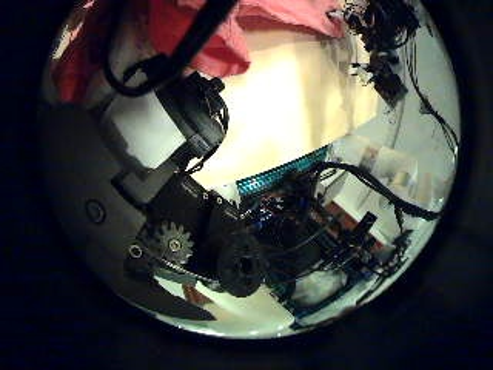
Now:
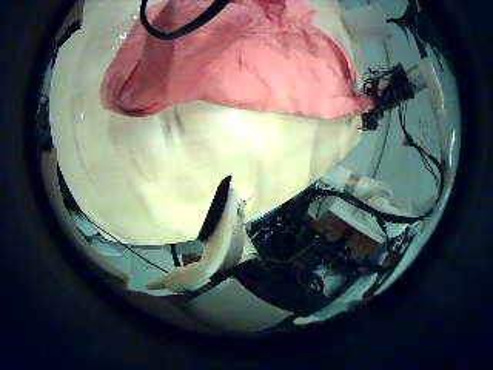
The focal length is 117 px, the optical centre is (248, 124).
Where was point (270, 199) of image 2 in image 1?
[263, 150]
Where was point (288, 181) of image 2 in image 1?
[291, 126]
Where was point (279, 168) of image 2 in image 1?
[276, 98]
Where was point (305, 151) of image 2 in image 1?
[313, 88]
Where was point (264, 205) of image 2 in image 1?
[254, 159]
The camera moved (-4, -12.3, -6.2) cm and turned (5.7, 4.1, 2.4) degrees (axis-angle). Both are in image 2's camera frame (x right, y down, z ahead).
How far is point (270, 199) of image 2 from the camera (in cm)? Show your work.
In image 1: (263, 150)
Lens distortion: too large to triangulate
Depth by eye ≈ 25.9 cm
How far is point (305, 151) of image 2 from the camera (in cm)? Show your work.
In image 1: (313, 88)
Lens distortion: too large to triangulate
Depth by eye ≈ 27.7 cm
